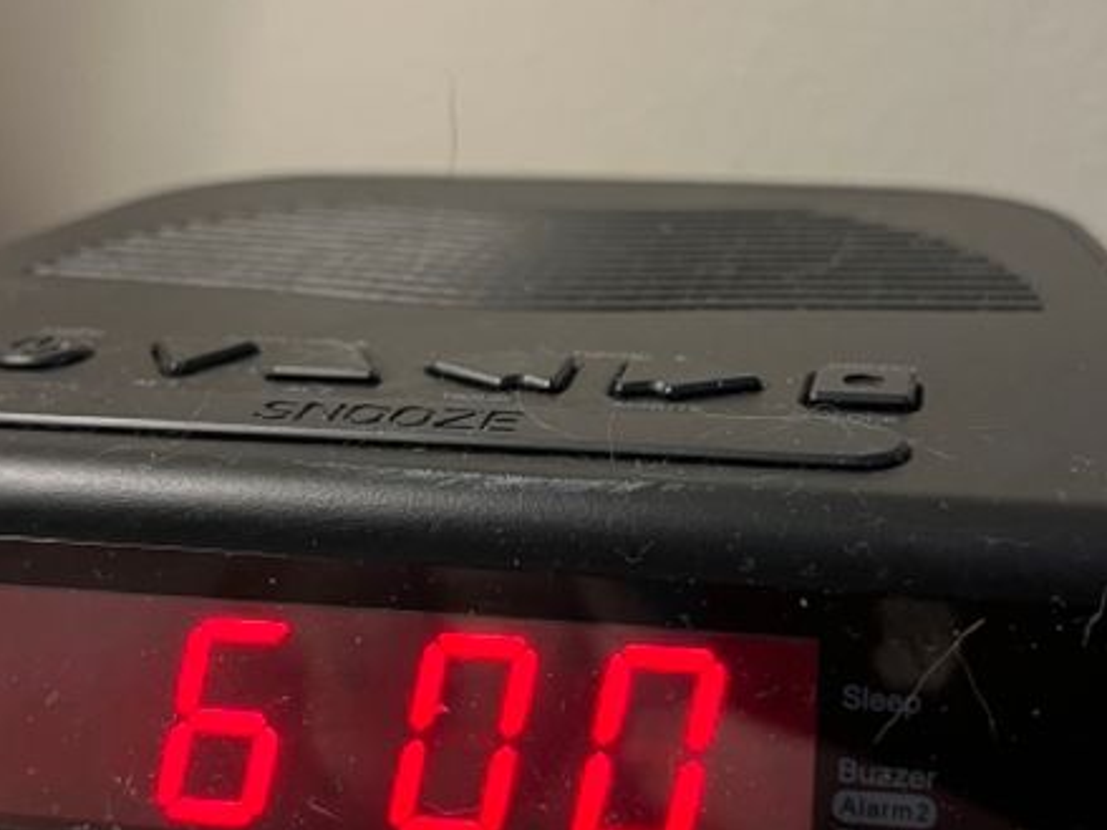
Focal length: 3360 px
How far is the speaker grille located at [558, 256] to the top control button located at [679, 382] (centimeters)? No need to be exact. 6 centimetres
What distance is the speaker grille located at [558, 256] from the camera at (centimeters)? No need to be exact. 30 centimetres
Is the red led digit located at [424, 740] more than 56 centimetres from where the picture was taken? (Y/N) N
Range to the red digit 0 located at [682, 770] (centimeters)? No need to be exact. 23 centimetres
